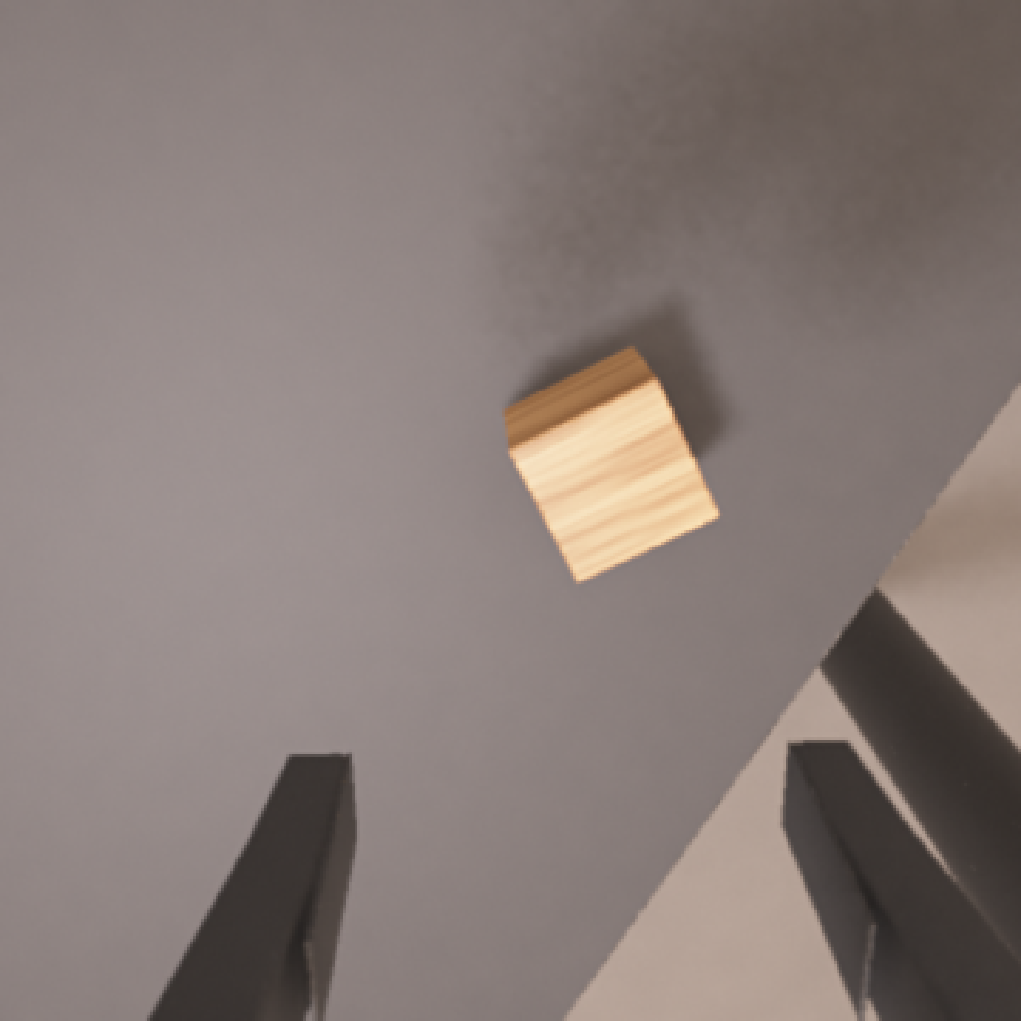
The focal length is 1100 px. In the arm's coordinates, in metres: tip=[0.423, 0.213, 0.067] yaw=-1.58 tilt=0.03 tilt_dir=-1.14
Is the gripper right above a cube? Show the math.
Cube: pixel (608, 463)
Spot straight below the gripper: (519, 473)
Offset right in the picture ≈ 0.022 m
Offset up in the picture ≈ 0.016 m
Picture right, in the arm's axes = (cos(yaw), sin(yaw)) = (cos(-1.58), sin(-1.58)) = (-0.009, -1.000)
Picture up, in the arm's axes = (-sin(yaw), cos(yaw)) = (1.000, -0.009)
Move = offset right · picture right + offset up · picture up = 0.022 · (-0.009, -1.000) + 0.016 · (1.000, -0.009) = (0.016, -0.022) m
Target = tip + move = (0.423, 0.213) + (0.016, -0.022) = (0.439, 0.191) m
Length of the move = √(0.016² + (-0.022)²) = 0.027 m
Lined up (within 0.02 m)? 0.027 ≥ 0.02, so no
